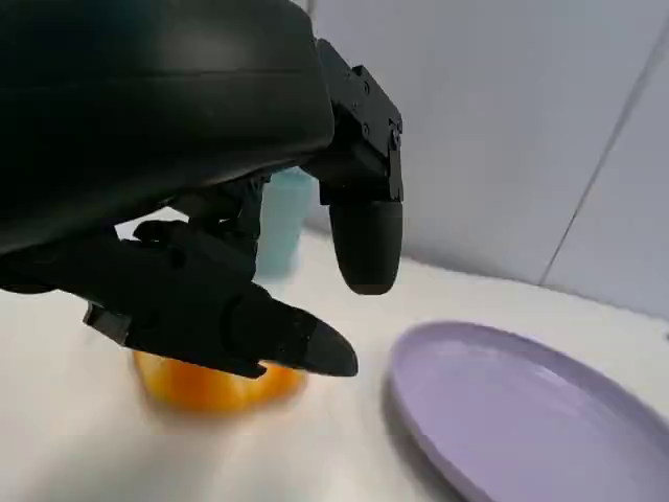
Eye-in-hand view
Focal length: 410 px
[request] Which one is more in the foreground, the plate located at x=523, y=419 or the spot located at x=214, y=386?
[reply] Comparing how far the plate located at x=523, y=419 and the spot located at x=214, y=386 are from the camera, the nearer is the spot located at x=214, y=386.
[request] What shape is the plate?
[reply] The plate is round with a raised rim.
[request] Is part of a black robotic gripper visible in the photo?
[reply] Yes, it is
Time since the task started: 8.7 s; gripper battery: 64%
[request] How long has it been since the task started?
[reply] It has been 8.7 seconds since the task started.
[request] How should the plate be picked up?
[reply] Grip it by the rim
